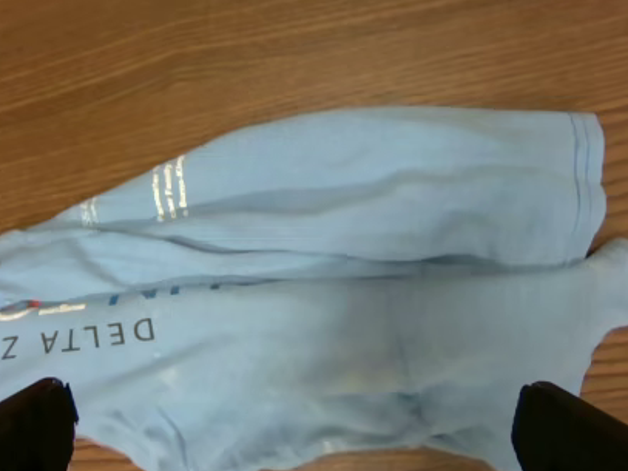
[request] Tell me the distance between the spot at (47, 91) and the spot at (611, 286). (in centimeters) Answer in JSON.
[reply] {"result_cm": 39.1}
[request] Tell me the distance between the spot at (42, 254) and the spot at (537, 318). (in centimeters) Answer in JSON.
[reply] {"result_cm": 32.5}
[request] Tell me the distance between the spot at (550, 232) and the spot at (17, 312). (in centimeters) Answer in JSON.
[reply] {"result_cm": 35.1}
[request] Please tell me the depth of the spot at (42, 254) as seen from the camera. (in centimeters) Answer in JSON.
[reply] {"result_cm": 33.8}
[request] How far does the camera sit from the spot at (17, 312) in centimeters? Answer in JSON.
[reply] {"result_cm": 33.7}
